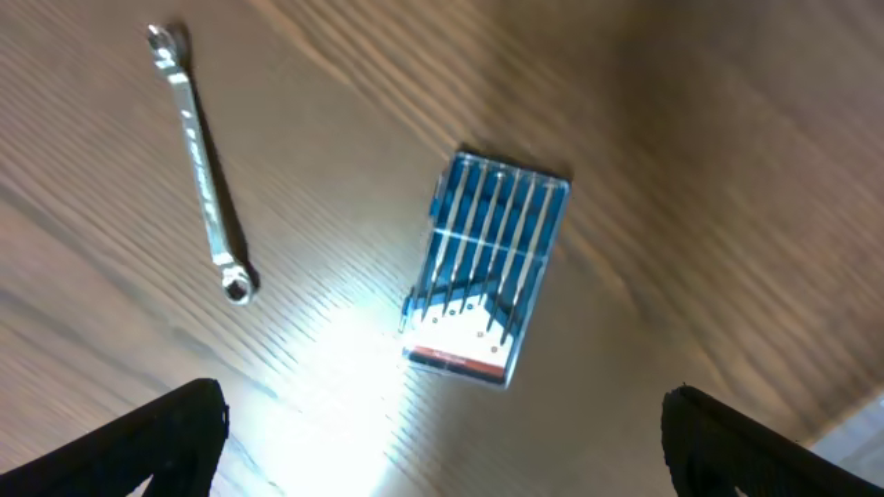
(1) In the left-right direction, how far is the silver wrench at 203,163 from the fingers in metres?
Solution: 0.145 m to the left
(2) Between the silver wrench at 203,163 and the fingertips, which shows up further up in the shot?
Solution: the silver wrench at 203,163
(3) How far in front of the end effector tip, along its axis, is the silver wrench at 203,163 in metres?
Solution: 0.193 m
